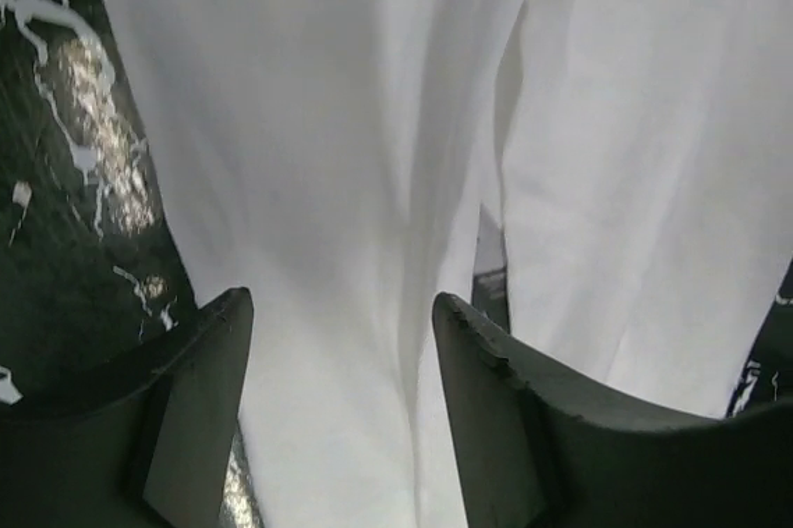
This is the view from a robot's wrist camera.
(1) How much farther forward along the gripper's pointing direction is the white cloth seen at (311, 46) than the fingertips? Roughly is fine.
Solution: 5 centimeters from the fingertips.
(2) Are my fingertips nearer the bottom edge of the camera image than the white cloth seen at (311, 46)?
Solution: Yes.
